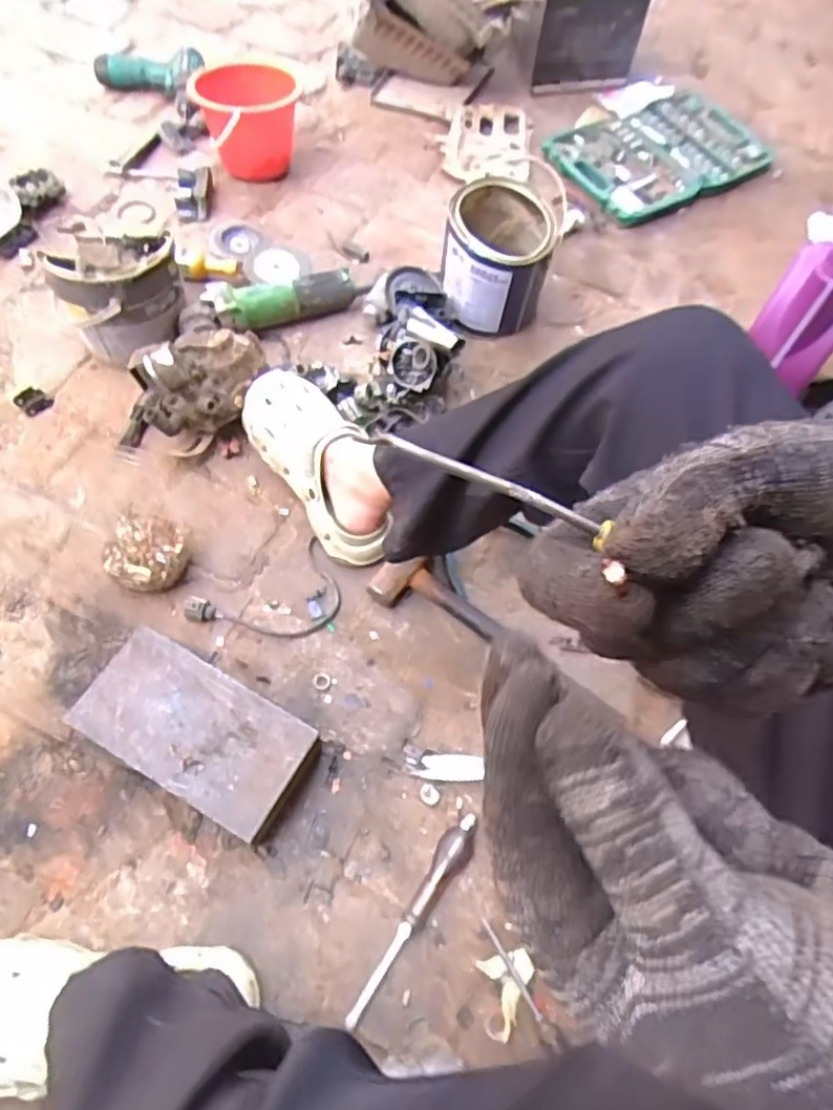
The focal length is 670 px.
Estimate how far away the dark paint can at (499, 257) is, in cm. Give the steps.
Endpoints: (499, 176), (499, 337)
Real size ≈ 23.3 cm
Size in pixels = 337 - 176 = 161 px
Distance from the camera = focal length · real size / size in pixels = 670 · 23.3 / 161 = 97.0 cm
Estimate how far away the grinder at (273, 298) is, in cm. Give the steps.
Endpoints: (211, 307), (363, 288)
Real size ≈ 22.0 cm
Size in pixels = √((363 - 211)² + (307 - 288)²) = 153 px
Distance from the camera = focal length · real size / size in pixels = 670 · 22.0 / 153 = 96.3 cm
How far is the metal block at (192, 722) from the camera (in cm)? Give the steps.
Endpoints: (100, 672), (290, 795)
Real size ≈ 22.9 cm
Size in pixels = √((290 - 100)² + (795 - 672)²) = 226 px
Distance from the camera = focal length · real size / size in pixels = 670 · 22.9 / 226 = 67.9 cm
